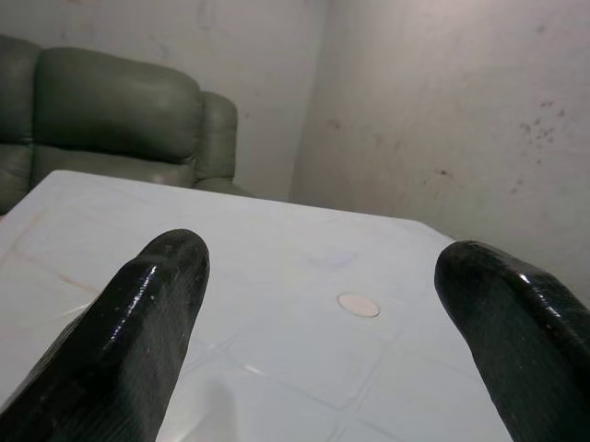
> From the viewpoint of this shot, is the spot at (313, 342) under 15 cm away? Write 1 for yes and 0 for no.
0
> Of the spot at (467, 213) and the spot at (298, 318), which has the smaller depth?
The spot at (298, 318)
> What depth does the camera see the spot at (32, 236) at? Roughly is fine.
Roughly 42 cm
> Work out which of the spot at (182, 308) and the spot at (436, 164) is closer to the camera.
The spot at (182, 308)
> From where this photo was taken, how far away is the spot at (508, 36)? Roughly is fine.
Roughly 87 cm
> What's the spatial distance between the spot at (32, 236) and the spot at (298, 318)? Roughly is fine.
Roughly 31 cm
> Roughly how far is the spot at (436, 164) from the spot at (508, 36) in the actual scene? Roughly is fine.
Roughly 34 cm
